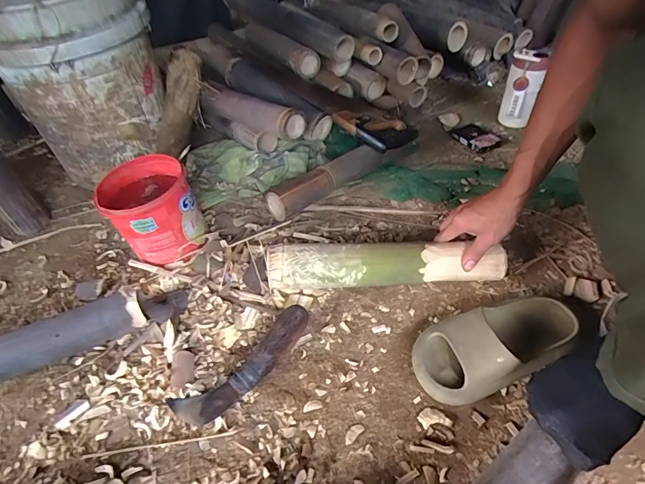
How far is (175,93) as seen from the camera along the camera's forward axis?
0.829m

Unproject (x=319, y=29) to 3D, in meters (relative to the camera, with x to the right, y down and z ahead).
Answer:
(-0.006, -0.488, 0.925)

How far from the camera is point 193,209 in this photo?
0.672 meters

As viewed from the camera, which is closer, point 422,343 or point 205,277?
point 422,343

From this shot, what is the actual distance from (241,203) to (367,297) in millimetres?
339

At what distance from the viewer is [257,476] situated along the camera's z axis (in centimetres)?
47.2

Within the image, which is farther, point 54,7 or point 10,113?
point 10,113

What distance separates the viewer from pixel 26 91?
27.37 inches

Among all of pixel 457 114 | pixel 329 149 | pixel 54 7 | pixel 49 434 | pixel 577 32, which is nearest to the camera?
pixel 577 32

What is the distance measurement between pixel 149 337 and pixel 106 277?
0.596ft

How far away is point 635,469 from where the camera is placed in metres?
0.451

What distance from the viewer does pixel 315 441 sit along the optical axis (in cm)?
49.5

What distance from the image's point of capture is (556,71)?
0.475 m

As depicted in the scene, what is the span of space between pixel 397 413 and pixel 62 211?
76.0 centimetres

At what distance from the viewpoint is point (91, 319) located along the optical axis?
563 mm

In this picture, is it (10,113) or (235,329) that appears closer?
(235,329)

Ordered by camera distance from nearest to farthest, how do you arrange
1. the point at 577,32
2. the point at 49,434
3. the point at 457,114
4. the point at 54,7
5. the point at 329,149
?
1. the point at 577,32
2. the point at 49,434
3. the point at 54,7
4. the point at 329,149
5. the point at 457,114

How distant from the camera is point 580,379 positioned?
1.385 feet

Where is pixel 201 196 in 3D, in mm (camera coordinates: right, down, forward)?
(-245, -92, 815)

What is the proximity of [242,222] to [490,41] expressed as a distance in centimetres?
94.7

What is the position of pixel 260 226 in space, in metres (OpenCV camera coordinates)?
(-0.116, -0.029, 0.755)

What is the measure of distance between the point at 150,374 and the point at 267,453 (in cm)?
19.9

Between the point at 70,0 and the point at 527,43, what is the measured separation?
3.920ft
